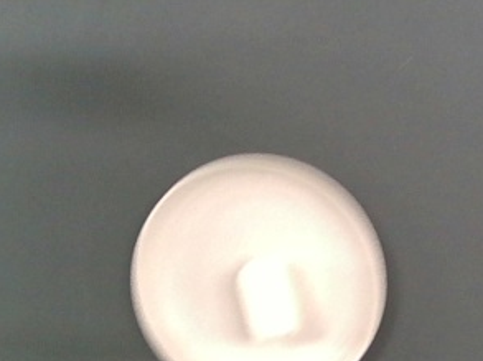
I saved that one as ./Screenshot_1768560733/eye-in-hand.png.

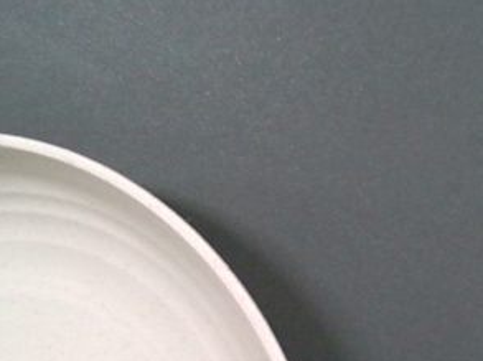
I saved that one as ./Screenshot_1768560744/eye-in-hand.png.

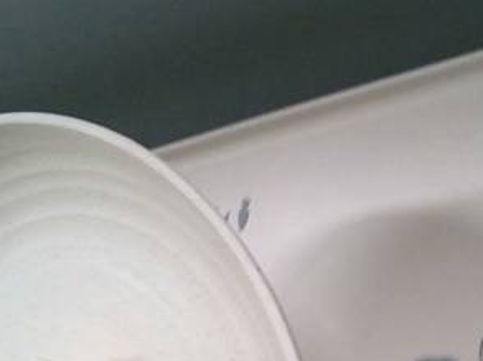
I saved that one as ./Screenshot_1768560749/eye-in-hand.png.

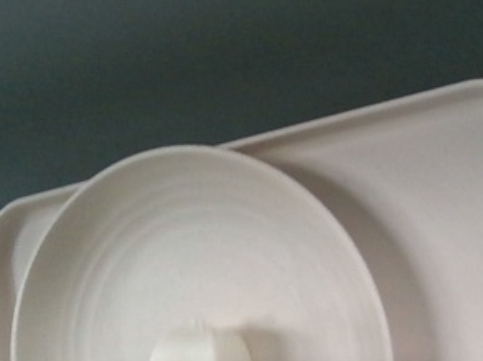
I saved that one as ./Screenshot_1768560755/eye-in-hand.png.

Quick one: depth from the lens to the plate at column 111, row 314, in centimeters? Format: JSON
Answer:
{"estimate_cm": 33.0}
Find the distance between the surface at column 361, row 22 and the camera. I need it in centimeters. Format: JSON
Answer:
{"estimate_cm": 29.1}
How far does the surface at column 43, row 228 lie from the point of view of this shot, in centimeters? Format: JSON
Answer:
{"estimate_cm": 36.4}
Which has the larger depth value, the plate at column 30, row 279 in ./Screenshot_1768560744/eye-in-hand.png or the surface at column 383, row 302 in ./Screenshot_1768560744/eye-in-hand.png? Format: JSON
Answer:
{"estimate": "plate at column 30, row 279 in ./Screenshot_1768560744/eye-in-hand.png"}
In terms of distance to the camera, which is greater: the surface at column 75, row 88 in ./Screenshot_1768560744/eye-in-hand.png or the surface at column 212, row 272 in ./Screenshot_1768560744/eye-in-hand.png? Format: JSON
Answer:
{"estimate": "surface at column 75, row 88 in ./Screenshot_1768560744/eye-in-hand.png"}
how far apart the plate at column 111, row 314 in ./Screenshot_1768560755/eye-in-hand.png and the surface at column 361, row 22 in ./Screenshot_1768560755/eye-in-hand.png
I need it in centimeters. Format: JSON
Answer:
{"estimate_cm": 18.7}
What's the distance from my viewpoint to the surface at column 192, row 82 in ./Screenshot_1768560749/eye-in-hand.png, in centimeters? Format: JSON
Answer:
{"estimate_cm": 37.6}
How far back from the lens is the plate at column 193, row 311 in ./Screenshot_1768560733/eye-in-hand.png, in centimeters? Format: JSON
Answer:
{"estimate_cm": 52.3}
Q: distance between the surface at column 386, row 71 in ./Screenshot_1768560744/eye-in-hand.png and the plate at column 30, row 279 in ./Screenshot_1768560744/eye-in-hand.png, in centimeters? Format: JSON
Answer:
{"estimate_cm": 11.3}
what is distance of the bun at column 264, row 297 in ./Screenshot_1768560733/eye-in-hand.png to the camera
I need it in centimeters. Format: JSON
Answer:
{"estimate_cm": 47.4}
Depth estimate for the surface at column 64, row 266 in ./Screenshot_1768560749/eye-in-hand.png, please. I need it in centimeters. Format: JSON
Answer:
{"estimate_cm": 22.4}
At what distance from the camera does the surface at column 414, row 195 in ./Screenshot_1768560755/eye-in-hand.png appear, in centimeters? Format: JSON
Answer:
{"estimate_cm": 26.8}
